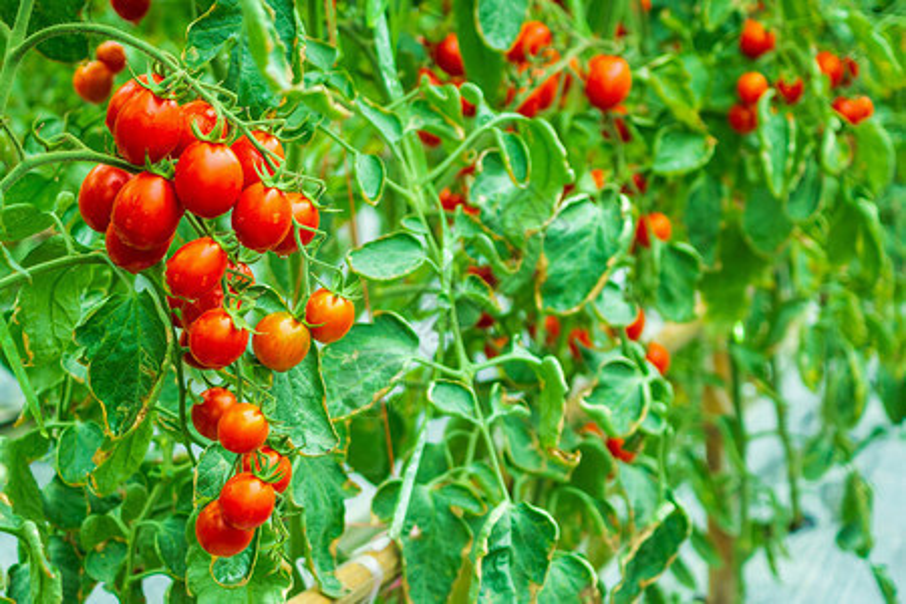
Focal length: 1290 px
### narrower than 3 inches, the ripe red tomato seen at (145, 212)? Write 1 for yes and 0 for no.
1

